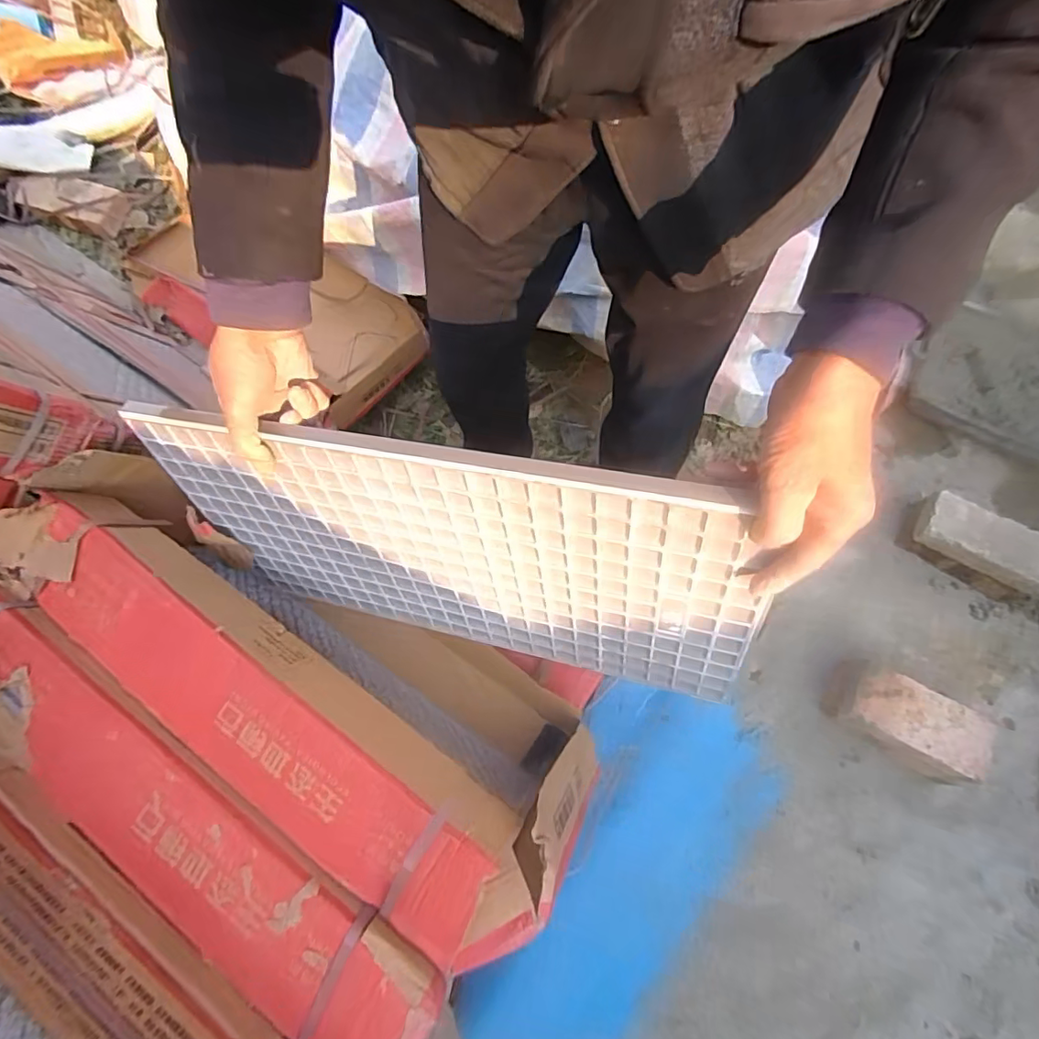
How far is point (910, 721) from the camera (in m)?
0.96
